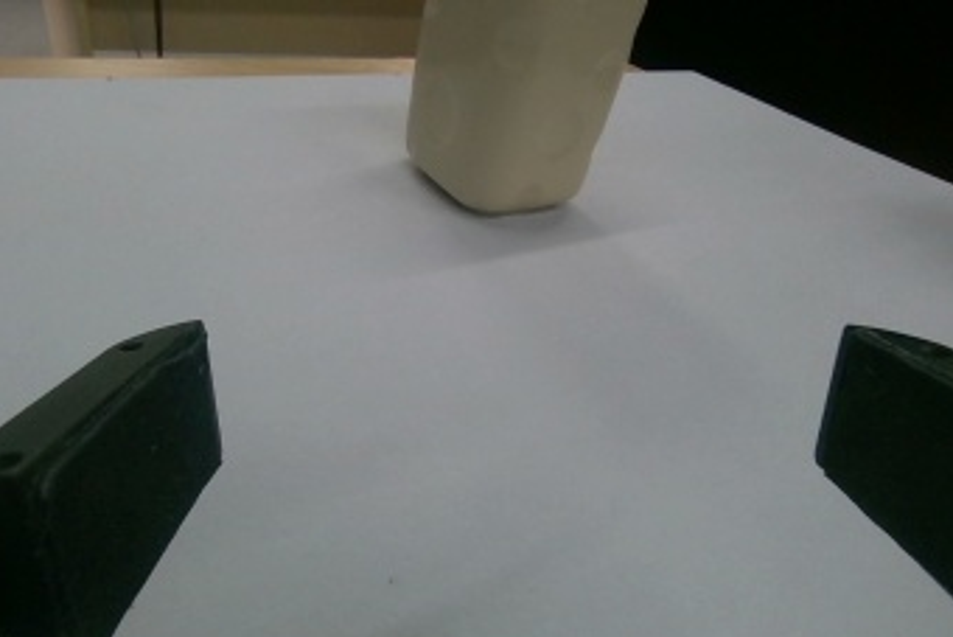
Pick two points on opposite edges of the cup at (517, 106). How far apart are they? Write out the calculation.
Actual size ≈ 10.0 cm
Opposite edges: (410, 106), (609, 106)
Size in the image = 609 − 410 = 199 px
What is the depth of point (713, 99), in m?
0.591
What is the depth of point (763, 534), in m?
0.188
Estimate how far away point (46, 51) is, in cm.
211.7
